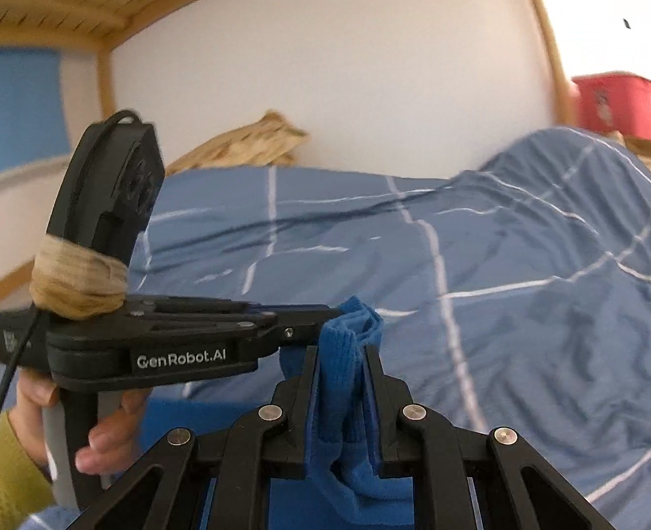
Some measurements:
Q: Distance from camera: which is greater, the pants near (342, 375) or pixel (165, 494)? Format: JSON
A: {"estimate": "pants near (342, 375)"}
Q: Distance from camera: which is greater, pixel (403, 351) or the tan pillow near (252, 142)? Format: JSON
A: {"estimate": "tan pillow near (252, 142)"}
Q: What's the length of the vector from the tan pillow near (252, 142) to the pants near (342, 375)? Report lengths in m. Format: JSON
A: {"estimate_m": 0.748}
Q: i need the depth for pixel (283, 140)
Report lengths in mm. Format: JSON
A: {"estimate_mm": 716}
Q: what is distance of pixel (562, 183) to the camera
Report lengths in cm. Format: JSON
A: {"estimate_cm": 54.9}
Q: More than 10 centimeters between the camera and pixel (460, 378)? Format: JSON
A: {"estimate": true}
